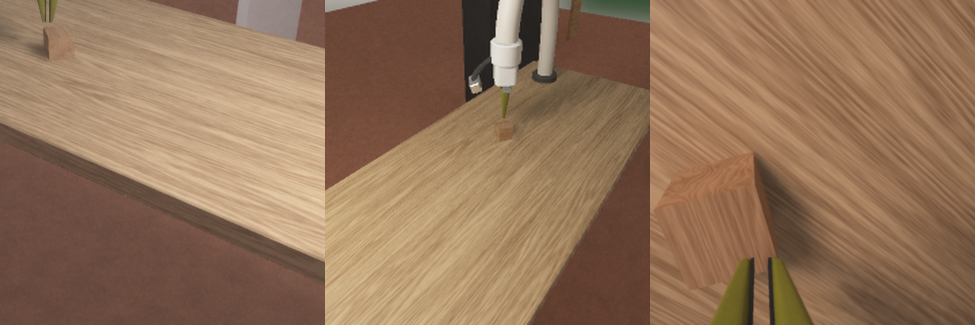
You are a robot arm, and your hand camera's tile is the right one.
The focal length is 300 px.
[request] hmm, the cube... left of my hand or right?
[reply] Left
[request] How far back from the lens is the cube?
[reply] 114 mm
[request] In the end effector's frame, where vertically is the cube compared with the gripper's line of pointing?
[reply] 10 mm up
